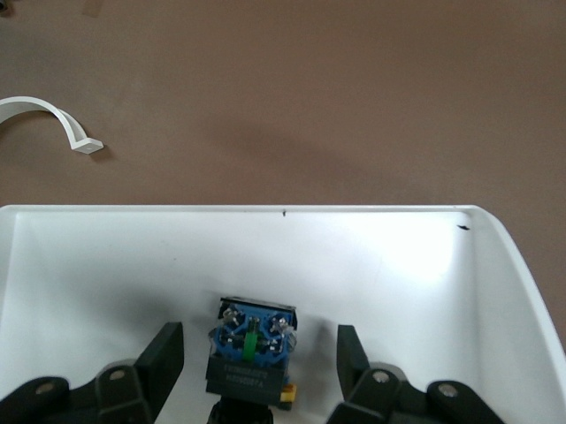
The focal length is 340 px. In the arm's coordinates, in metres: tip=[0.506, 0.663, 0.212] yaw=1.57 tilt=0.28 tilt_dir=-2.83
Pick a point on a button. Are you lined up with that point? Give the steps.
Button: pixel (258, 353)
Where the gripper would land: (262, 337)
Error right in the picture ≈ 0.001 m
Error up in the picture ≈ -0.004 m
Picture right, in the arm's axes = (cos(yaw), sin(yaw)) = (cos(1.57), sin(1.57)) = (0.001, 1.000)
Picture up, in the arm's axes = (-sin(yaw), cos(yaw)) = (-1.000, 0.001)
Move = error right * picture right + error up * picture up = 0.001 * (0.001, 1.000) + (-0.004) * (-1.000, 0.001) = (0.004, 0.001) m
Target = tip + move = (0.506, 0.663) + (0.004, 0.001) = (0.510, 0.664) m
Length of the move = sqrt(0.004^2 + 0.001^2) = 0.004 m
Lined up (within 0.02 m)? 0.004 < 0.02, so yes
